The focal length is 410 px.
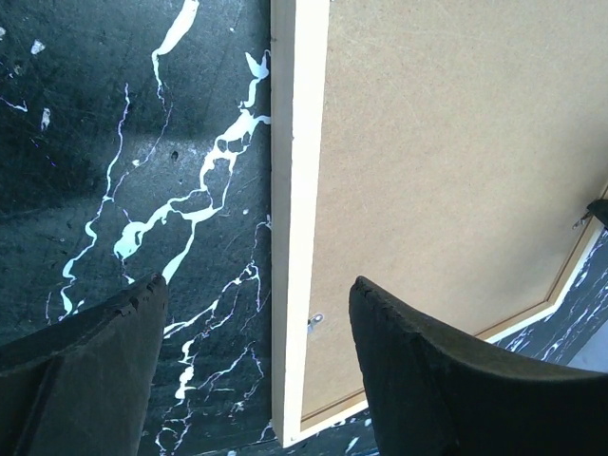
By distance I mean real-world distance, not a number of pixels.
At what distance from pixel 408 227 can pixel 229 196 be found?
12.3 cm

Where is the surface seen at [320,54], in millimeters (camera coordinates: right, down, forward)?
(6, -68, 162)

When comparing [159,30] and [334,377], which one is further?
[334,377]

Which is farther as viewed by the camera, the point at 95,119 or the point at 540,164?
the point at 540,164

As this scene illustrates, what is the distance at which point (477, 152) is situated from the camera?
0.857ft

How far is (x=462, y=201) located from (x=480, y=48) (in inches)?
3.90

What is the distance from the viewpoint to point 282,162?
19.1 cm

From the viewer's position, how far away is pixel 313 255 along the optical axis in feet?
0.770

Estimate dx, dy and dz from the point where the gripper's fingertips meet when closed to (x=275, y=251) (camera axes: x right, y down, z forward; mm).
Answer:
(1, -6, 79)

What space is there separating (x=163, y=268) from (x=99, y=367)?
12.0 centimetres

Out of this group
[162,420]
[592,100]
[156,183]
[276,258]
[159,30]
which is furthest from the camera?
[592,100]

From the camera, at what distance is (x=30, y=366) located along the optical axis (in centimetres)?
6.1

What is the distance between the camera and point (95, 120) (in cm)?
14.8

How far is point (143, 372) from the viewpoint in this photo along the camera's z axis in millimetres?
116

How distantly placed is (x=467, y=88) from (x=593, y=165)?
0.191m

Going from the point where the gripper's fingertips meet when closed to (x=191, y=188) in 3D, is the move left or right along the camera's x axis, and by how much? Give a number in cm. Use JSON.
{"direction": "left", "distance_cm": 3.4}

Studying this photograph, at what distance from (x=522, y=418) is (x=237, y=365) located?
0.780 feet

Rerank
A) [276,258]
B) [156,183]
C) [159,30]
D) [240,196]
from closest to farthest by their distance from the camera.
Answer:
[159,30]
[156,183]
[240,196]
[276,258]

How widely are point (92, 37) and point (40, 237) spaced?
0.083 metres

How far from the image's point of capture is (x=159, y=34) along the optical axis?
0.145 meters

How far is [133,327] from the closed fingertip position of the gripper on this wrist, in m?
0.051

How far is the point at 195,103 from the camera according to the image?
0.165m

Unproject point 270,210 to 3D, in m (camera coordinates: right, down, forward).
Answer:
(-0.018, -0.009, 0.216)

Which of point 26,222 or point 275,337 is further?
point 275,337

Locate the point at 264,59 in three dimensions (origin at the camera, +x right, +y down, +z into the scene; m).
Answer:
(-0.017, -0.071, 0.172)

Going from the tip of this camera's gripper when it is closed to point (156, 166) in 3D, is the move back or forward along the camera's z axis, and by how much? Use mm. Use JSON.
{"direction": "forward", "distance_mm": 22}

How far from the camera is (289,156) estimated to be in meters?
0.183
